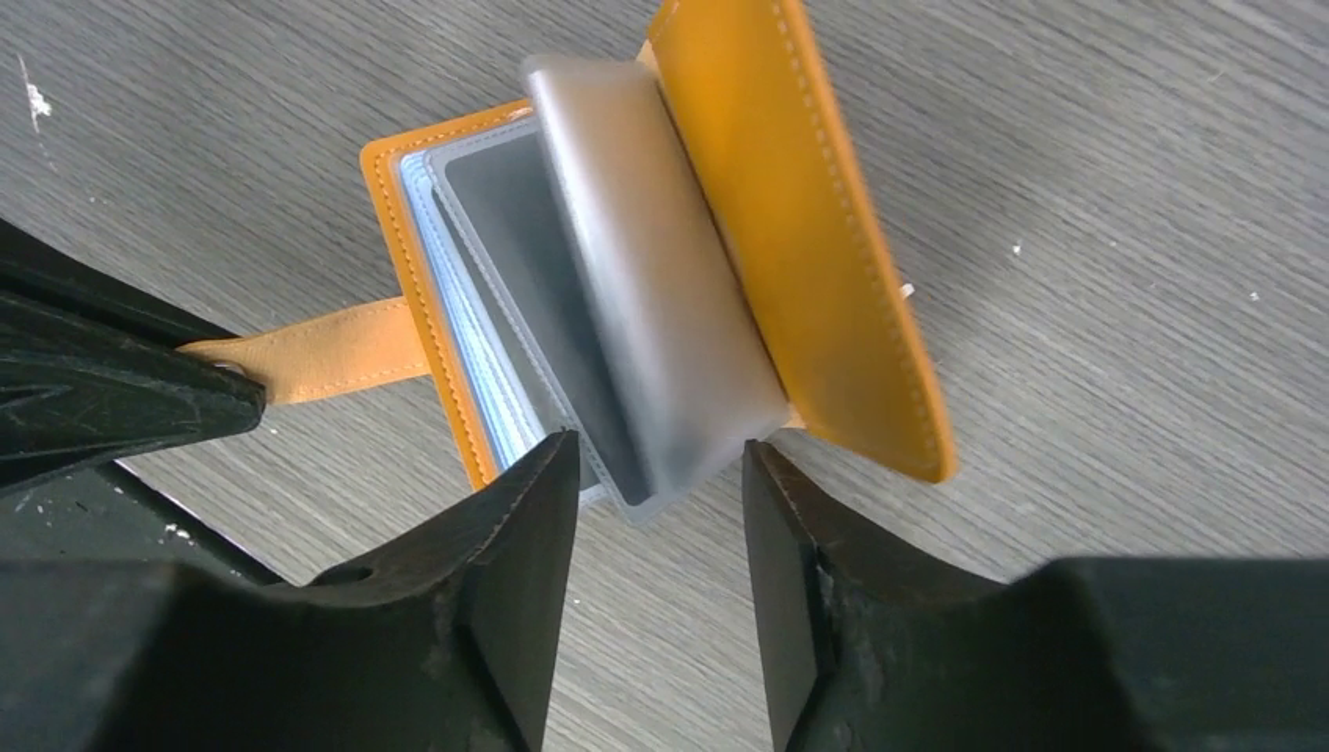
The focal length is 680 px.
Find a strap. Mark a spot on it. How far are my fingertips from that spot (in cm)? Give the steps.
Where the fingertips would meet: pixel (654, 455), depth: about 14.9 cm
Strap: pixel (348, 351), depth: about 16.5 cm
Ahead = object depth - fingertip depth = 16.5 - 14.9 = 1.6 cm
Right of the fingertips: about -7.5 cm
Down from the fingertips: about -2.3 cm
Straight-line distance = sqrt(ahead^2 + right^2 + down^2) = sqrt(1.6^2 + (-7.5)^2 + (-2.3)^2) = 8.0 cm
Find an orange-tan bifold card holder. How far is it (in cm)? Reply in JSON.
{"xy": [652, 304], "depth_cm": 13.9}
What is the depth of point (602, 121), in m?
0.133
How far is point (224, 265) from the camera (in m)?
0.216
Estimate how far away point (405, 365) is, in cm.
17.1
